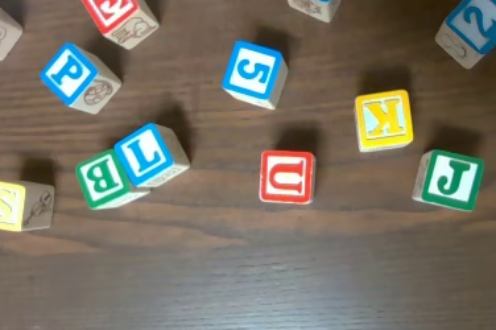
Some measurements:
Reading this image like a line of English text, which would you reach first, the red-faced block seen at 286,180 or the yellow cube seen at 383,110? The red-faced block.
To slide the red-faced block seen at 286,180 horizontally in the image until it touches the yellow cube seen at 383,110, which way does the red-faced block seen at 286,180 move, left or right? Right.
In a NumPy image array indexed as img[row, col] with row 0 at the top, is the row index of the red-faced block seen at 286,180 larger than that of the yellow cube seen at 383,110? Yes.
